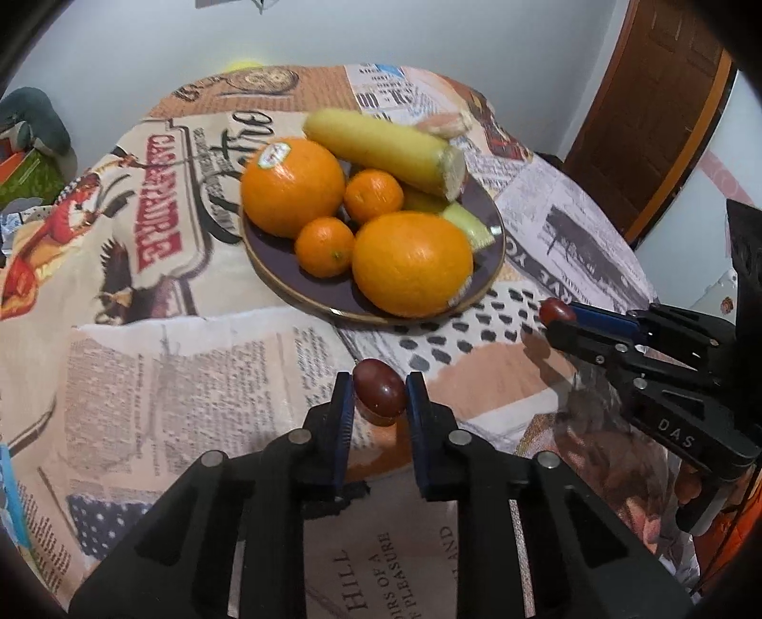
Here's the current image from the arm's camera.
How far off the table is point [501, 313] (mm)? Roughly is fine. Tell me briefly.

Its height is 0 mm.

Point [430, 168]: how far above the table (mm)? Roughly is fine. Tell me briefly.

Its height is 63 mm.

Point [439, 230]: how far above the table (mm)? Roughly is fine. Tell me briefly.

It's 50 mm up.

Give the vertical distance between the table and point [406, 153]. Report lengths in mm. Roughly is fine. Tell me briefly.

Its height is 64 mm.

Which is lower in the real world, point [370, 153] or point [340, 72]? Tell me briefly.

Point [340, 72] is lower.

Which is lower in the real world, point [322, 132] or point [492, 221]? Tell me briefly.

It's point [492, 221].

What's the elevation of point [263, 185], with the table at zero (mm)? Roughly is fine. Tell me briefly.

Its height is 49 mm.

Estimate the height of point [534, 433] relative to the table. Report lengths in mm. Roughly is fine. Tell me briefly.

Its height is 0 mm.

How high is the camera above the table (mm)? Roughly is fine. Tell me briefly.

The camera is at 137 mm.

